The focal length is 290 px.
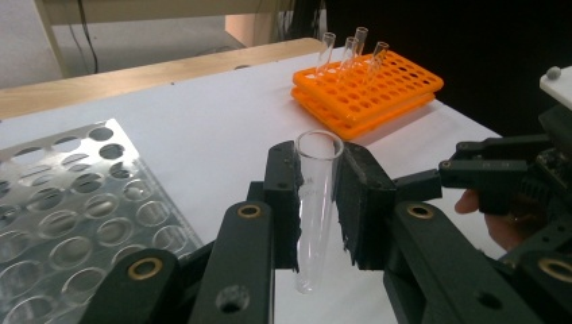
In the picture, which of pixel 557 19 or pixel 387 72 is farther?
pixel 557 19

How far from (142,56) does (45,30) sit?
0.579 m

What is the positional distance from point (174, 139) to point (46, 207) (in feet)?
0.574

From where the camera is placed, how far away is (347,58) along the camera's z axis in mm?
415

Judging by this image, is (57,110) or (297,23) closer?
(57,110)

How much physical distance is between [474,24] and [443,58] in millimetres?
135

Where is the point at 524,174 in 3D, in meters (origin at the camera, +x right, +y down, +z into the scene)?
(0.145, 0.008, 0.175)

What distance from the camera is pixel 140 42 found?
1.894 m

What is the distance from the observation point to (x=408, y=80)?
458 mm

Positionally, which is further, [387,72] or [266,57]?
[266,57]

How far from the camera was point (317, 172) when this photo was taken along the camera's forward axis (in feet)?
0.283

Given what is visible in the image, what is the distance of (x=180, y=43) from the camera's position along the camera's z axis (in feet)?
6.497

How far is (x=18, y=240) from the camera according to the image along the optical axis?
0.162 metres

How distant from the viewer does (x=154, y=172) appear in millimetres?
305

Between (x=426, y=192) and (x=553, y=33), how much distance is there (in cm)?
88.1

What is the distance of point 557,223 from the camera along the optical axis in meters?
0.150

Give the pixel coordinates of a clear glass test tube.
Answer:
(316,203)

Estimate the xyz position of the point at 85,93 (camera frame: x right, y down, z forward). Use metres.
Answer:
(-0.279, -0.095, 0.407)
